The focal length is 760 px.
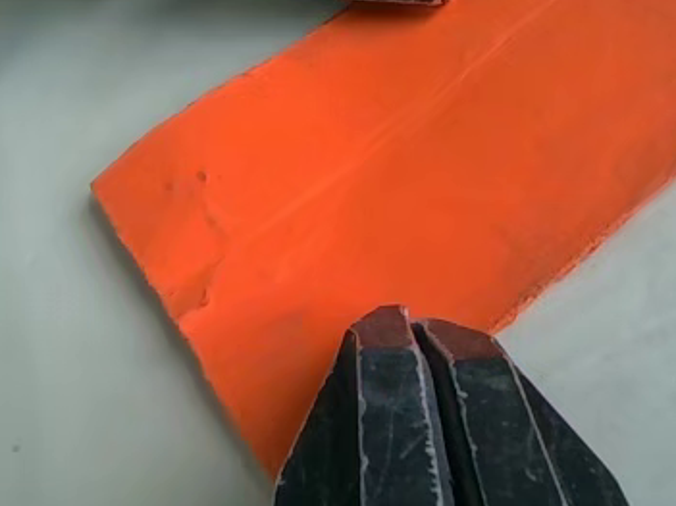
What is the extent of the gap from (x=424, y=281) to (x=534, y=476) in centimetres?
4.9

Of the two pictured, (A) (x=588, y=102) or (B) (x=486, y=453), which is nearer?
(B) (x=486, y=453)

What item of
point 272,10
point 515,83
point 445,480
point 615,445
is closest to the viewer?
point 445,480

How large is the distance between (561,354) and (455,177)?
3.3 cm

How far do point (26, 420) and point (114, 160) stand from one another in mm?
51

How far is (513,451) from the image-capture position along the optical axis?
0.217ft

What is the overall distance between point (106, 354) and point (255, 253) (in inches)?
1.23

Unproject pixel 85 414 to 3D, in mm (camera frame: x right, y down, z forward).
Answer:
(-40, 26, 122)

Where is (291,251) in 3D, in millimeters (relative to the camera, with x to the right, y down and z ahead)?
(-7, 0, 120)

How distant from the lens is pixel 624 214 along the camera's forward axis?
0.340ft

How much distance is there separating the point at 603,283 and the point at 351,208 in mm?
41

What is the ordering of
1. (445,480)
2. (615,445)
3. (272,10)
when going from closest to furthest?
(445,480), (615,445), (272,10)

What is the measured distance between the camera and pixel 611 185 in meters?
0.11

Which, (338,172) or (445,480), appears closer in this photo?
(445,480)

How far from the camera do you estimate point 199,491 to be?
0.11 m

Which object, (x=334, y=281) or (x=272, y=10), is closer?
(x=334, y=281)

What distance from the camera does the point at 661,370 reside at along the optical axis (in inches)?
3.89

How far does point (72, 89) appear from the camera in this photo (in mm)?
167

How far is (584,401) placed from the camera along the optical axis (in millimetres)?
100

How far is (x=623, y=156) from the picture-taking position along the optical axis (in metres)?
0.11

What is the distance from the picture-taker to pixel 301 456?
2.82 inches

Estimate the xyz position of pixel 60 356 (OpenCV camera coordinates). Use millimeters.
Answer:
(-47, 18, 130)
